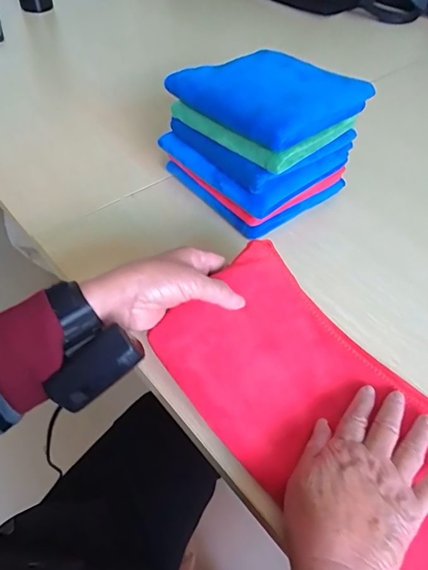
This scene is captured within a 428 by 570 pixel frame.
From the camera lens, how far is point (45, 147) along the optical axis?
1.543 metres

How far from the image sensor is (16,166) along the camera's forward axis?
1540mm

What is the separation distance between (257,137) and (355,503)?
0.330 metres

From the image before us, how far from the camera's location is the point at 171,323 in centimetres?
36.1

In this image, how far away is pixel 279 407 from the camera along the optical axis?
35.3 centimetres

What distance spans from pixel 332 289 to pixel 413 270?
5.04 inches

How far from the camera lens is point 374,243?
553 millimetres

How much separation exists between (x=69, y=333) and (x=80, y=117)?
4.714ft

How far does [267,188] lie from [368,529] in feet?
1.074

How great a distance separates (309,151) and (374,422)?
0.290m

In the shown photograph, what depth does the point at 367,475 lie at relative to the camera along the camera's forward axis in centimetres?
29.4

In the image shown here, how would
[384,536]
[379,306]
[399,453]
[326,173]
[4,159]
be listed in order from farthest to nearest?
1. [4,159]
2. [326,173]
3. [379,306]
4. [399,453]
5. [384,536]

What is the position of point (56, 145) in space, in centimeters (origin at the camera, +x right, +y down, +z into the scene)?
(-58.3, -51.6, 157.5)

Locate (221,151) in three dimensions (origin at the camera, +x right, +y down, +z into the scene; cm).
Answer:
(0.9, -15.0, 47.6)

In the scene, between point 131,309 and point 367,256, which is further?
point 367,256

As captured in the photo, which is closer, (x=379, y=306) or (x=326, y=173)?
(x=379, y=306)

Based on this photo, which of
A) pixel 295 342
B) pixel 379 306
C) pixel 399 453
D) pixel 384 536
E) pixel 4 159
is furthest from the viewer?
pixel 4 159

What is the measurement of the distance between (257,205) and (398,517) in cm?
31.2

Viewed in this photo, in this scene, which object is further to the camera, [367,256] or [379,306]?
[367,256]

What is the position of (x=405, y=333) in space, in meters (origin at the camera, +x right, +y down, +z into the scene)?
(0.201, 0.051, 0.445)

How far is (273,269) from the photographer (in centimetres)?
39.0

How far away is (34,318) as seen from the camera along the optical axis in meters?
0.317

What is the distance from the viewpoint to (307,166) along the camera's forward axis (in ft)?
1.593
